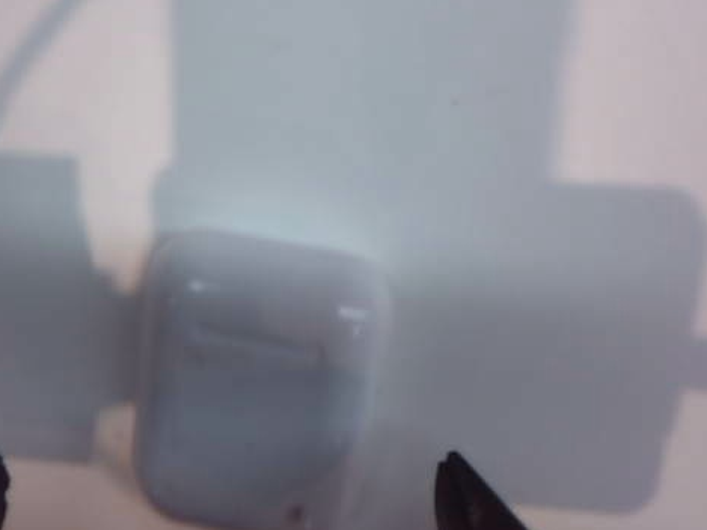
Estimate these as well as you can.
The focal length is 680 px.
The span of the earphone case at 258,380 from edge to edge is 4 cm.
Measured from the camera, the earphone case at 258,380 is 12 cm away.
